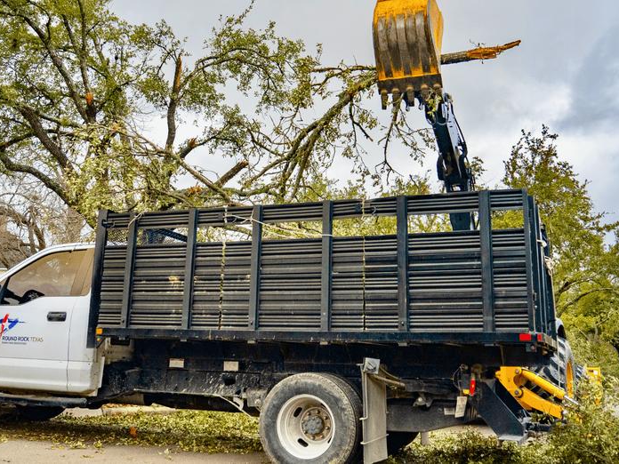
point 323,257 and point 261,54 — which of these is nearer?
point 323,257

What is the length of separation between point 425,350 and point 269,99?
1109 centimetres

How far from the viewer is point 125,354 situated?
770cm

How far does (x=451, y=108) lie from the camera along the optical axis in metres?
8.13

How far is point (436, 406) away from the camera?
646 cm

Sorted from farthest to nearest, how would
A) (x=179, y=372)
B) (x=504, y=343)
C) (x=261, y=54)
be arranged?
(x=261, y=54) > (x=179, y=372) > (x=504, y=343)

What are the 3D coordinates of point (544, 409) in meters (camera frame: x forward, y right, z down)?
(6.31, 2.18, 1.64)

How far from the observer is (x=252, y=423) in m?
10.3

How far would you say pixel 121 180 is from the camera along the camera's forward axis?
10518 mm

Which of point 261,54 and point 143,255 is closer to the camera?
point 143,255

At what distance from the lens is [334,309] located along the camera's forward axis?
6416 mm

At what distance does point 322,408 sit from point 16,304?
13.5 feet

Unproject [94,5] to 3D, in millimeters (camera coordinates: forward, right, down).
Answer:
(16701, -5321, -5608)

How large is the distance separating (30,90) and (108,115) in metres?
2.17

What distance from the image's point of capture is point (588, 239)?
18266mm

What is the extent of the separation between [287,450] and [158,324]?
74.8 inches

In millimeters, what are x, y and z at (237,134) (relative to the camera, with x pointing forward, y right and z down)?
(17422, -1867, -2507)

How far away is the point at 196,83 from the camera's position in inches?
690

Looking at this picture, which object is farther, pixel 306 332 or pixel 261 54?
pixel 261 54

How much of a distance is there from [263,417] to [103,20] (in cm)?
1345

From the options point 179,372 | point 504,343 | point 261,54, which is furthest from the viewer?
point 261,54

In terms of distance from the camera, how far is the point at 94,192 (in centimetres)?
1007

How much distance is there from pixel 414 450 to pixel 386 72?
4.53m
